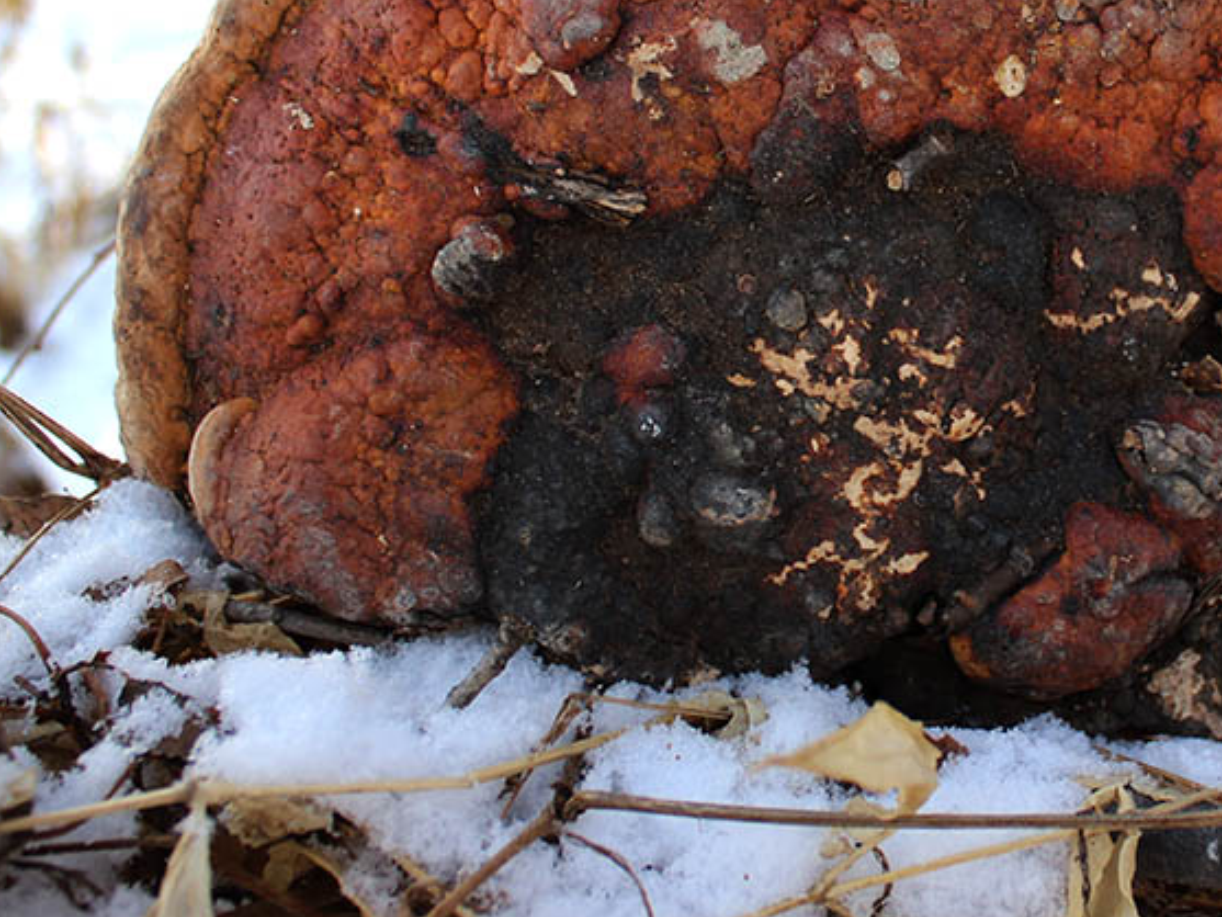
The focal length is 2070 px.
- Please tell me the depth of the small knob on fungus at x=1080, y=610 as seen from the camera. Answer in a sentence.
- In camera coordinates, the small knob on fungus at x=1080, y=610 has a depth of 28.4 cm.
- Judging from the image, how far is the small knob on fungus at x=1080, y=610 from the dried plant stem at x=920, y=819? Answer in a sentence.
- Going straight from the small knob on fungus at x=1080, y=610 to the dried plant stem at x=920, y=819 covers 4.6 cm.
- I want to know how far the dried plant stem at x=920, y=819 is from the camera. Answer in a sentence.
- The camera is separated from the dried plant stem at x=920, y=819 by 25.1 cm.
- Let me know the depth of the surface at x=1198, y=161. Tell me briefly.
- The scene depth at the surface at x=1198, y=161 is 28.3 cm.
